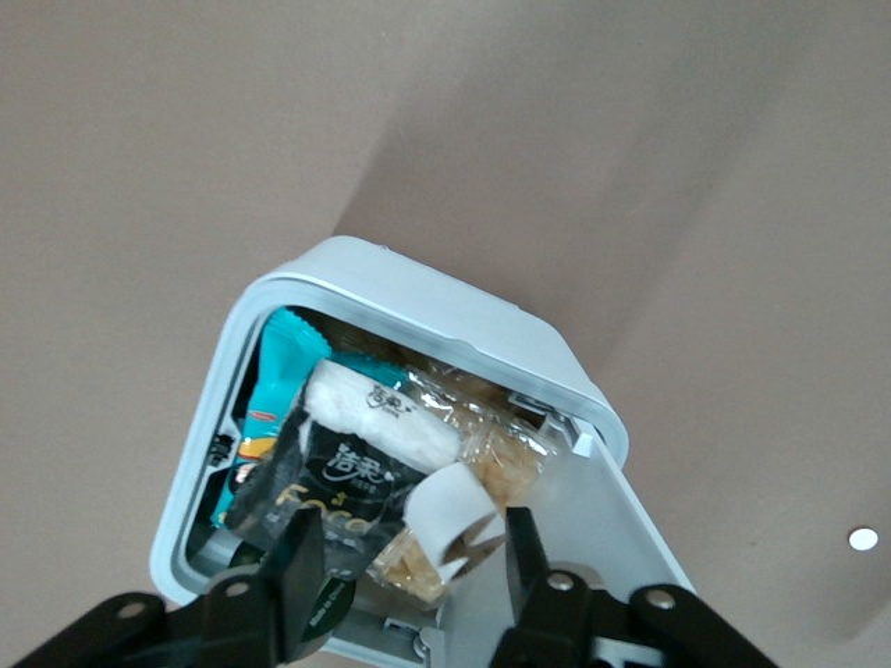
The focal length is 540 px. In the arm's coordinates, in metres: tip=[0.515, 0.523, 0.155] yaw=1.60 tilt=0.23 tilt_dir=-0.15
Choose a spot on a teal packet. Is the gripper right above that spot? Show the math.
Teal packet: at (279, 369)
Spot straight below the gripper: (415, 516)
Offset right in the image ≈ -0.049 m
Offset up in the image ≈ 0.037 m
Image right, in the arm's axes = (cos(yaw), sin(yaw)) = (cos(1.60), sin(1.60)) = (-0.029, 1.000)
Image up, in the arm's axes = (-sin(yaw), cos(yaw)) = (-1.000, -0.029)
Move = offset right × image right + offset up × image up = -0.049 × (-0.029, 1.000) + 0.037 × (-1.000, -0.029) = (-0.036, -0.050) m
New position = tip + move = (0.515, 0.523) + (-0.036, -0.050) = (0.479, 0.473) m
Distance to move = √((-0.036)² + (-0.050)²) = 0.062 m
Lined up (within 0.02 m)? 0.062 ≥ 0.02, so no
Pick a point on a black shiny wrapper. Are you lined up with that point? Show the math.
Black shiny wrapper: at (323, 487)
Spot straight below the gripper: (415, 516)
Offset right in the image ≈ -0.029 m
Offset up in the image ≈ 0.009 m
Image right, in the arm's axes = (cos(yaw), sin(yaw)) = (cos(1.60), sin(1.60)) = (-0.029, 1.000)
Image up, in the arm's axes = (-sin(yaw), cos(yaw)) = (-1.000, -0.029)
Move = offset right × image right + offset up × image up = -0.029 × (-0.029, 1.000) + 0.009 × (-1.000, -0.029) = (-0.008, -0.029) m
New position = tip + move = (0.515, 0.523) + (-0.008, -0.029) = (0.507, 0.494) m
Distance to move = √((-0.008)² + (-0.029)²) = 0.030 m
Lined up (within 0.02 m)? 0.030 ≥ 0.02, so no
